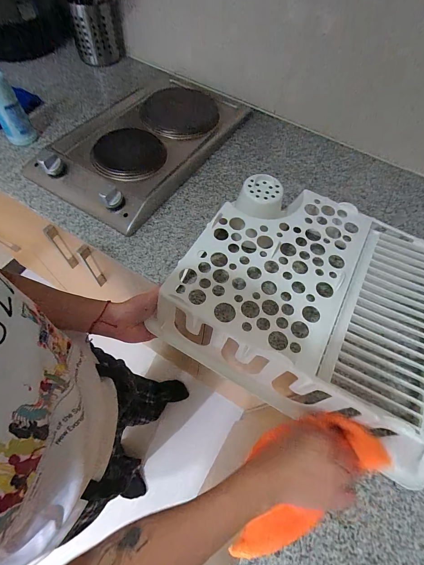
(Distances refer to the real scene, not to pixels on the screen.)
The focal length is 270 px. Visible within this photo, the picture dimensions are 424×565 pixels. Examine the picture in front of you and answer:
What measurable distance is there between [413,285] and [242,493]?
14.21 inches

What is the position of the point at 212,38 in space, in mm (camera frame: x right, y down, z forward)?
(1, -775, 871)

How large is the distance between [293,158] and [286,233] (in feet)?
1.136

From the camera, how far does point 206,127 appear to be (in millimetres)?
697

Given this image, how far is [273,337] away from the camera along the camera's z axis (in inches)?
13.41

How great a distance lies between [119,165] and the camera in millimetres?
589

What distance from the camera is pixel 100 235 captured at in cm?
52.6

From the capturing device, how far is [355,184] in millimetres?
632

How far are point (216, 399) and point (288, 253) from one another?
0.973 m

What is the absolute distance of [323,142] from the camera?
28.00 inches

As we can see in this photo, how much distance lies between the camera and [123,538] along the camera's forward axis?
0.883 ft

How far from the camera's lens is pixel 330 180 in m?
0.632

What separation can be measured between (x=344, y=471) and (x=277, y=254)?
0.279m

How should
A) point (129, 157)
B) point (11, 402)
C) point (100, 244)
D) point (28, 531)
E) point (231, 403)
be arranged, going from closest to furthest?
point (11, 402)
point (28, 531)
point (100, 244)
point (129, 157)
point (231, 403)

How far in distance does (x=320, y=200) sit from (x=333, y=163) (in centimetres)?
27.7

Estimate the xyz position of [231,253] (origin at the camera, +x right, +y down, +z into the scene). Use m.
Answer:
(0.028, -0.042, 0.397)

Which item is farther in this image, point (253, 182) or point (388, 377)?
point (253, 182)

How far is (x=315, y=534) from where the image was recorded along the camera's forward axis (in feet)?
1.095

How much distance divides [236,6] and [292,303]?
76.1 centimetres

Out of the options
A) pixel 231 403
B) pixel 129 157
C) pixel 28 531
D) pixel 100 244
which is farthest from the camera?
pixel 231 403

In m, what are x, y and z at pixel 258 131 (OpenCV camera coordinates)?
(0.120, -0.391, 0.708)

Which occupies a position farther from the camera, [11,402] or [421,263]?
[421,263]

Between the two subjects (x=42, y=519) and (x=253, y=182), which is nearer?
(x=42, y=519)
